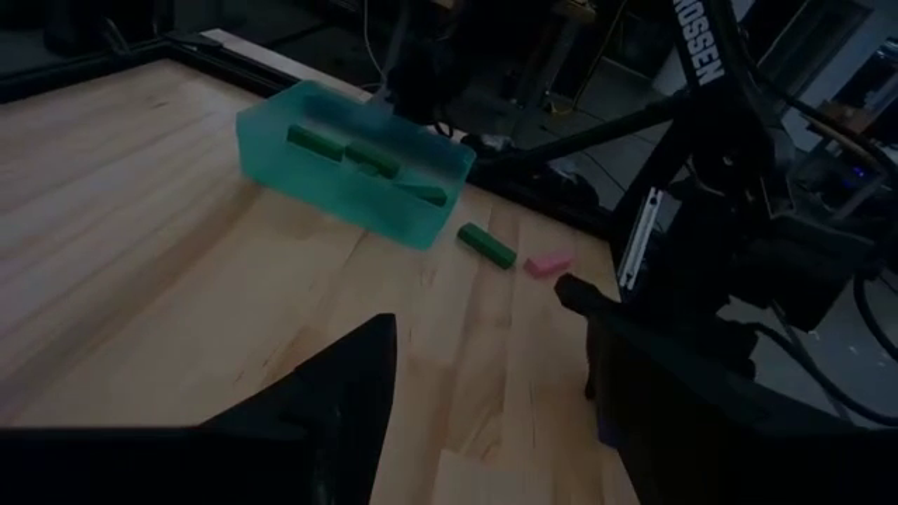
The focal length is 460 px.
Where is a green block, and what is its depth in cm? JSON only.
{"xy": [474, 237], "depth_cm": 56.6}
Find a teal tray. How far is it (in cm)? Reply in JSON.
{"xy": [351, 194], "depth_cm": 49.9}
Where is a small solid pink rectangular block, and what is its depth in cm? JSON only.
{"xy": [543, 265], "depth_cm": 57.7}
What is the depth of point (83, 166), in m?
0.442
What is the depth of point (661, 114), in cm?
59.2
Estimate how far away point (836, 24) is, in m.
4.456
